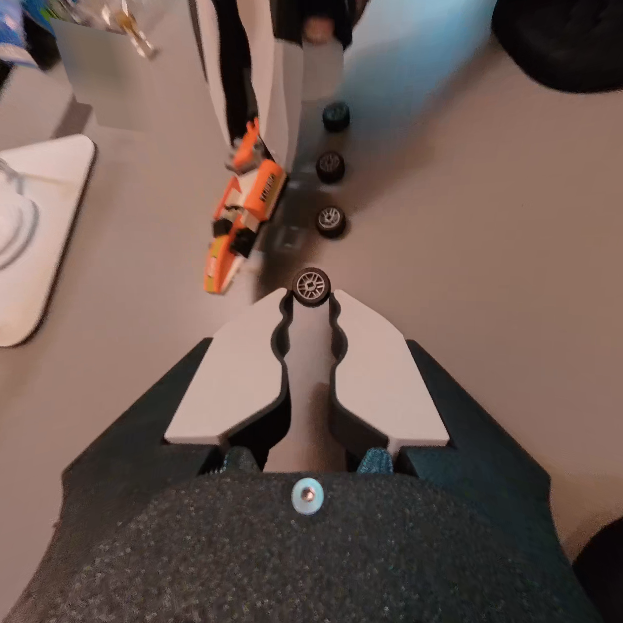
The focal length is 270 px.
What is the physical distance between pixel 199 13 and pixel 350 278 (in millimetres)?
179

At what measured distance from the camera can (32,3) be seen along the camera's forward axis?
31.9 centimetres

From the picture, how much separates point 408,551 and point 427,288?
0.144 metres

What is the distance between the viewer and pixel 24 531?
7.24 inches

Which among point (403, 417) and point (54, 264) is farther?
point (54, 264)

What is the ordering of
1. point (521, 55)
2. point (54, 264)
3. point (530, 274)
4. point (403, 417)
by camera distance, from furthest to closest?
point (54, 264) > point (521, 55) > point (530, 274) > point (403, 417)

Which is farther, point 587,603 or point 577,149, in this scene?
point 577,149

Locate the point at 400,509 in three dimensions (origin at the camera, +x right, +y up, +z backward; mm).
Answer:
(16, -35, -47)

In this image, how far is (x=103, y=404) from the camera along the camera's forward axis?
0.197 meters

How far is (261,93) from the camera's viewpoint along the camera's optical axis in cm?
13.9

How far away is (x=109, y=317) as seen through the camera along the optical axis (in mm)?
218

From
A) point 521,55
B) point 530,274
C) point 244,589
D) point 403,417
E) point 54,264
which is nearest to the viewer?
point 244,589

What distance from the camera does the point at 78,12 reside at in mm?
339

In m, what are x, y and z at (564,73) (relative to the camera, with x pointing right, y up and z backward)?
(0.162, 0.152, -0.170)

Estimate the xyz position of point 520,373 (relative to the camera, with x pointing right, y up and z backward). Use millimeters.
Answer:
(111, -33, -141)

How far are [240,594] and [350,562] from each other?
1.7cm

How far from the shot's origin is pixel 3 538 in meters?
0.186

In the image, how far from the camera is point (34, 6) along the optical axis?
321 mm

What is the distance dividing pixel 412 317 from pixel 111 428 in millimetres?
149

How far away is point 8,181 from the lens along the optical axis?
29.2 centimetres

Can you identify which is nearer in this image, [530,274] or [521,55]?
[530,274]

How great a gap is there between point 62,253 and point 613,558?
0.414m

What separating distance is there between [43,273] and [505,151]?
1.258ft
